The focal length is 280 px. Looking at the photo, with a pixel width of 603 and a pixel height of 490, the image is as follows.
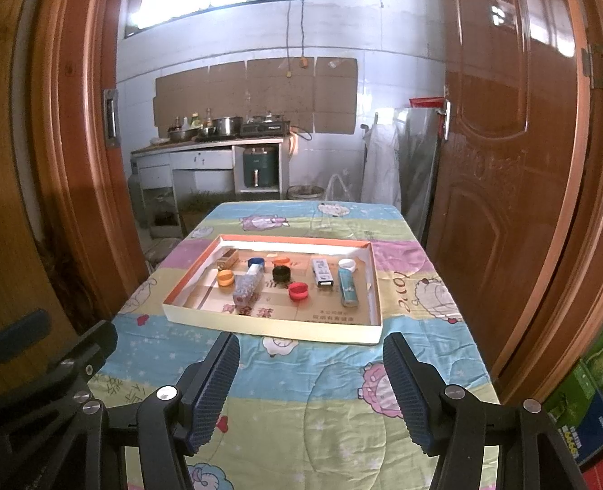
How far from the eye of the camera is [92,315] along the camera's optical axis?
13.05 inches

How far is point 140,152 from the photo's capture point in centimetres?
180.9

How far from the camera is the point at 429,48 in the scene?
1.73 meters

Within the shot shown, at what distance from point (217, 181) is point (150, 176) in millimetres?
556

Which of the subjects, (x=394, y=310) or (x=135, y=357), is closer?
(x=135, y=357)

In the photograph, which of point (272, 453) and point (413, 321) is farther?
point (413, 321)

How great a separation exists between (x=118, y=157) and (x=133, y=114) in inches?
98.31

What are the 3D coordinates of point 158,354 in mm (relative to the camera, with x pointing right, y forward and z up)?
(-188, 309, -138)

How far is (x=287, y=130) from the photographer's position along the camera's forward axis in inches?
69.85

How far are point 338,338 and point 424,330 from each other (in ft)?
0.41

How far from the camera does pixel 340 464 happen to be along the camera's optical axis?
0.19 m

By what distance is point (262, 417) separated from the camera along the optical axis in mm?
240

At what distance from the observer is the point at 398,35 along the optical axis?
1.72 metres

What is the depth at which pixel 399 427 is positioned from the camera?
221mm

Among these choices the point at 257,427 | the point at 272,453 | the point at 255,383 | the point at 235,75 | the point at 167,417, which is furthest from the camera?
the point at 235,75

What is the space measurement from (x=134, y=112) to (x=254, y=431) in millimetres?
2897

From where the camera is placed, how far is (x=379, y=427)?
22.5 centimetres

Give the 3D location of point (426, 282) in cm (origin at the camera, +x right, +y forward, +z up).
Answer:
(21.7, 44.8, -6.4)

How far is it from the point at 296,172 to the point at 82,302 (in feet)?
6.92

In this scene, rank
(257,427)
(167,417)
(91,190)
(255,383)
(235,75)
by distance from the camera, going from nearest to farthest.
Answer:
(167,417), (257,427), (255,383), (91,190), (235,75)

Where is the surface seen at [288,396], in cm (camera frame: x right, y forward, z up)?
(-1.5, 26.3, -15.9)

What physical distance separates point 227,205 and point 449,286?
2.811 ft

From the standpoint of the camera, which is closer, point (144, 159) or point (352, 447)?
point (352, 447)
